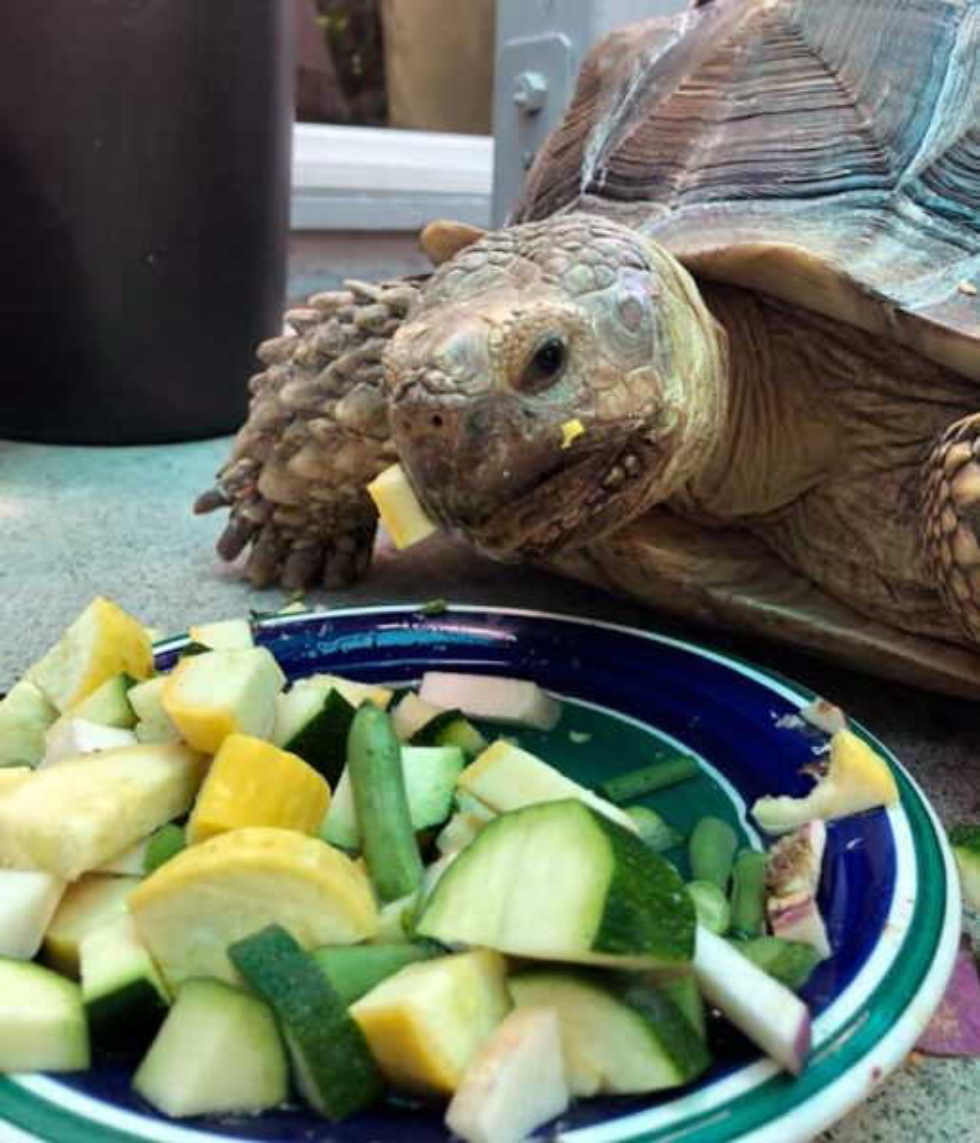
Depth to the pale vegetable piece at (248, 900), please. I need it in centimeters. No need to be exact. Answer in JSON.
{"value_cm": 39}
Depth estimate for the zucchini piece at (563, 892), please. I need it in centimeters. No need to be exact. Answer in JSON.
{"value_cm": 37}
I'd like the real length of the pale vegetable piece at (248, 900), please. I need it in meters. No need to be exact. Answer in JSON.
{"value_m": 0.05}
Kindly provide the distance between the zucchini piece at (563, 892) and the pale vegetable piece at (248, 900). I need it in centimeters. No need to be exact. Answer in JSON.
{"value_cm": 6}
